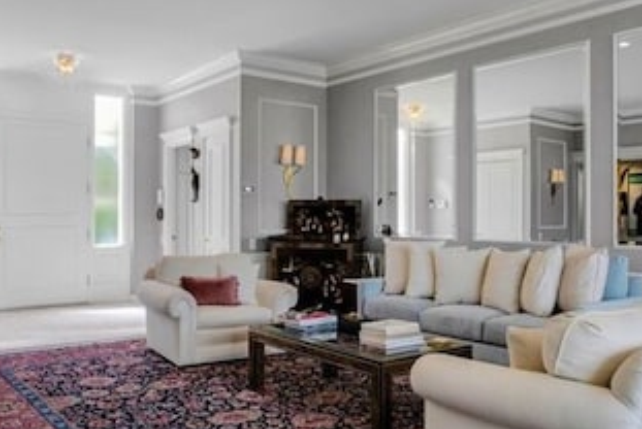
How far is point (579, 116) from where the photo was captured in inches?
204

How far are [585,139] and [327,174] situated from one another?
3294 millimetres

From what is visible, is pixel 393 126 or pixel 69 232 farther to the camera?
pixel 69 232

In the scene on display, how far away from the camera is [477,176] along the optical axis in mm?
6009

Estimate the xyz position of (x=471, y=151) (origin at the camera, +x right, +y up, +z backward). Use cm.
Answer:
(138, 57, -607)

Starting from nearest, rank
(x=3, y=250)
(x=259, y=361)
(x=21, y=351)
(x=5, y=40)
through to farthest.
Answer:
1. (x=259, y=361)
2. (x=21, y=351)
3. (x=5, y=40)
4. (x=3, y=250)

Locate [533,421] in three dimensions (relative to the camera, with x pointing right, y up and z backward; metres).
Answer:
(0.70, -0.68, -2.15)

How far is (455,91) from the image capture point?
621 cm

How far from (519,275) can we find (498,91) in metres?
1.87

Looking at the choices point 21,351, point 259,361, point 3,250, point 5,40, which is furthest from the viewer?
point 3,250

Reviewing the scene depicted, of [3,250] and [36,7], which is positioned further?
[3,250]

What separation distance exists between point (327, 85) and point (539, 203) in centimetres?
318

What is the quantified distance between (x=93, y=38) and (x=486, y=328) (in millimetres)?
4669

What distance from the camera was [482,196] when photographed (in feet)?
19.6

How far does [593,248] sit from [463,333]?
1128 millimetres

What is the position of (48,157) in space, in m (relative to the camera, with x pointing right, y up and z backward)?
(-3.41, 0.70, -8.53)

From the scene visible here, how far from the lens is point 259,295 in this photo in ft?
18.2

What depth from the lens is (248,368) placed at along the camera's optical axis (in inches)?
176

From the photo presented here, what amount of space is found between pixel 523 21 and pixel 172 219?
5.27 meters

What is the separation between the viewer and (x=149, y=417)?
147 inches

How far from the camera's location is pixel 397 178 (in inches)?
274

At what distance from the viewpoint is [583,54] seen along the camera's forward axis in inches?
203

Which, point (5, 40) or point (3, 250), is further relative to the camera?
point (3, 250)
